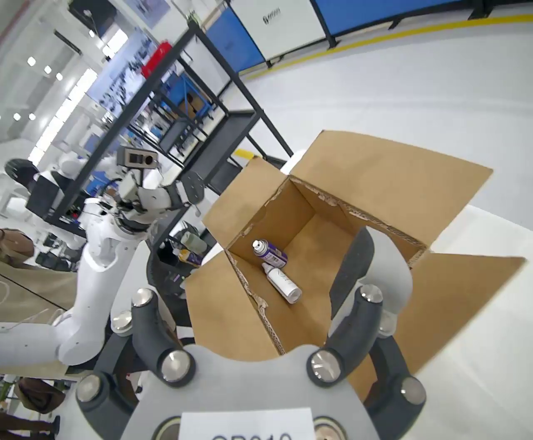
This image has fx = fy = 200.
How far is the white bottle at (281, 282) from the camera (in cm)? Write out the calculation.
Physical size ≈ 12.3 cm
Edges: (262, 263), (298, 299)
Apparent size = √((298 − 262)² + (299 − 263)²) = 51 px
Depth = focal length × physical size / apparent size = 200 × 12.3 / 51 = 48.2 cm
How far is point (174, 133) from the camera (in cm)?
156.2
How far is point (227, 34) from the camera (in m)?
2.859
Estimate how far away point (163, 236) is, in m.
0.765
